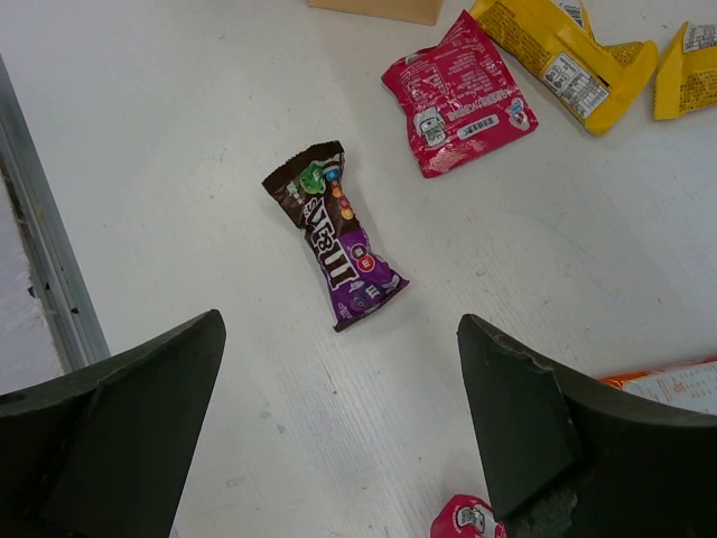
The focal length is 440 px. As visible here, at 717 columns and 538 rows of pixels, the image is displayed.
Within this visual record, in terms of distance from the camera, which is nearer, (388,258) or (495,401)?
(495,401)

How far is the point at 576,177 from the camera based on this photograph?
0.30 metres

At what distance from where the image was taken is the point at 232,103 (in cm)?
36.7

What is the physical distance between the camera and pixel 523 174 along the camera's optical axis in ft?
1.01

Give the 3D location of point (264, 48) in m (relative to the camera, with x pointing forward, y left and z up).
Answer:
(0.369, 0.080, 0.192)

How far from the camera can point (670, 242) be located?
283 mm

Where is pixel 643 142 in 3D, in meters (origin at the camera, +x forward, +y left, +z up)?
(0.295, -0.194, 0.090)

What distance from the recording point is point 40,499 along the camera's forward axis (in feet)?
0.22

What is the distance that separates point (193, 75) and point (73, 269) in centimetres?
19.9

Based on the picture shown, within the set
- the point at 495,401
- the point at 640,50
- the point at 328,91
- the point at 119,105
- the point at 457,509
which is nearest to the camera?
the point at 495,401

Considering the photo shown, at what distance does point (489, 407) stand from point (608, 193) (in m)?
0.24

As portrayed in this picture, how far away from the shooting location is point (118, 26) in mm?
406

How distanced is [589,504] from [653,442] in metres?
0.02

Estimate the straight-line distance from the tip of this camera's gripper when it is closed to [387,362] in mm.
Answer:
167

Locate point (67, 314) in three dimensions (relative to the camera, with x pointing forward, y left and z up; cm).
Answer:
(37.5, 25.2, -3.3)

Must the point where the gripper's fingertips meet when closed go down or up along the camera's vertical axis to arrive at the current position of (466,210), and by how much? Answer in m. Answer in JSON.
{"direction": "up", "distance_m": 0.063}

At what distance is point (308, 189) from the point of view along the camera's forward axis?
308mm

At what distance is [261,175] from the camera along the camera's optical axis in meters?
0.35

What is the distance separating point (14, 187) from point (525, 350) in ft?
1.58

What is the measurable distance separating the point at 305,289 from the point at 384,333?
0.07 meters

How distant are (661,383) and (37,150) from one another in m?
0.53

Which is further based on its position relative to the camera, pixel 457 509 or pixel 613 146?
pixel 613 146

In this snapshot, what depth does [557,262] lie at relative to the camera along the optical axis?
0.969 ft

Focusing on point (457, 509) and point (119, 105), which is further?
point (119, 105)

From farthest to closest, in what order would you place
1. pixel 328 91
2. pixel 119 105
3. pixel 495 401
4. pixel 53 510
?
pixel 119 105, pixel 328 91, pixel 495 401, pixel 53 510

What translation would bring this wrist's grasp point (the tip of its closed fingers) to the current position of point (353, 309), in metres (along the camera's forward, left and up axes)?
(0.151, -0.003, -0.007)

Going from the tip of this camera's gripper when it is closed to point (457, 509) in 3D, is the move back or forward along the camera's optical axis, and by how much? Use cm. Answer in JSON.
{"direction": "forward", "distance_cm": 10.2}
